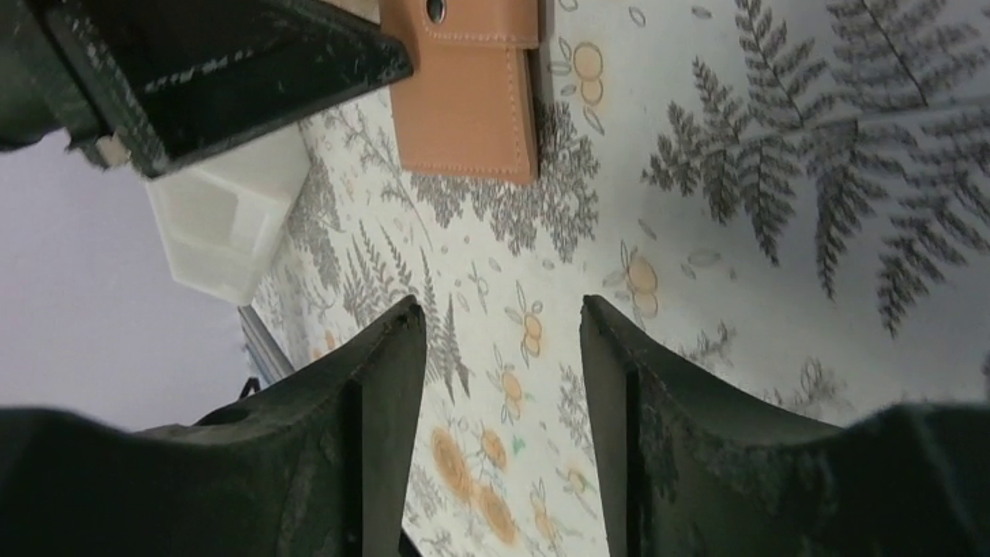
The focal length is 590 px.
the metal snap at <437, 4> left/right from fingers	Left 1.9 centimeters.
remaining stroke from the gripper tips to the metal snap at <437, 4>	8.3 centimeters.
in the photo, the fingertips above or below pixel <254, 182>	Below.
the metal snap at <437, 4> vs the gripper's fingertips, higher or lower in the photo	Higher.
